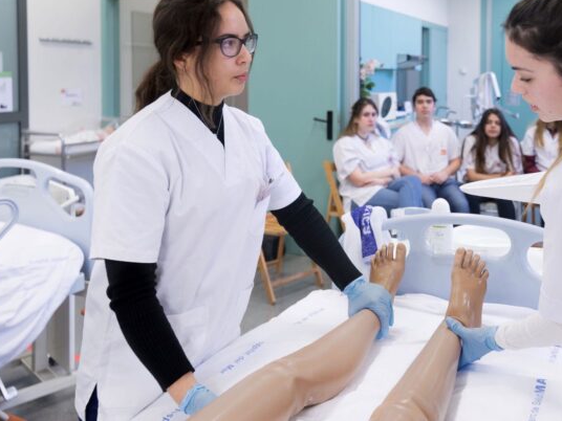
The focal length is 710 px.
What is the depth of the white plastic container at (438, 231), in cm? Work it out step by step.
Opposite edges: (440, 198), (439, 254)
Actual size: about 16.5 cm
Size in pixels = sqrt((440 - 439)^2 + (254 - 198)^2) = 56 px
Distance = focal length * actual size / size in pixels = 710 * 16.5 / 56 = 209.2 cm
